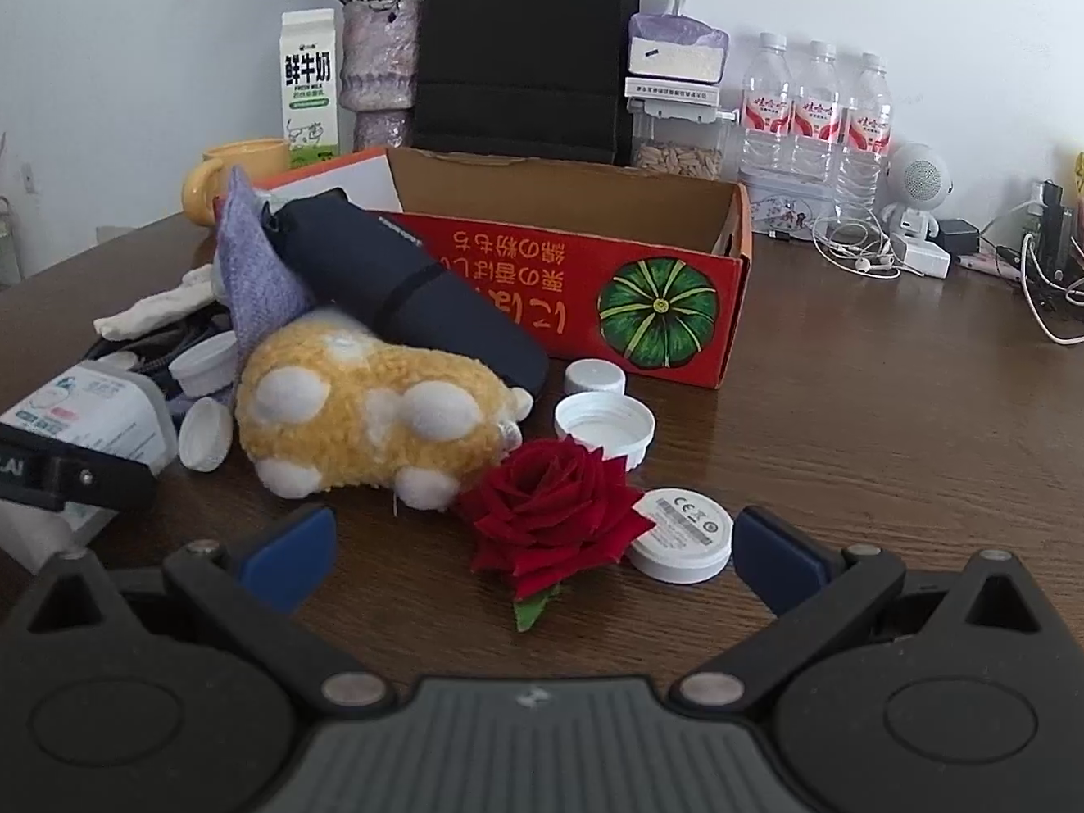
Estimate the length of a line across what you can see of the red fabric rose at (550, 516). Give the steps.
Real size ≈ 4.3 cm
Edges: (522, 445), (573, 573)
Size in pixels = √((573 − 522)² + (573 − 445)²) = 138 px
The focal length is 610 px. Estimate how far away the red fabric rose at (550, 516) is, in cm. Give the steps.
Depth = focal length × real size ÷ size in pixels = 610 × 4.3 ÷ 138 = 19.0 cm
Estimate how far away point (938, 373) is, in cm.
33.8
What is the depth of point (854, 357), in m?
0.350
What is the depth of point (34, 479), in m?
0.129
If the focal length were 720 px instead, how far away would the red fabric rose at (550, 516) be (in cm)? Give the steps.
Depth = focal length × real size ÷ size in pixels = 720 × 4.3 ÷ 138 = 22.4 cm
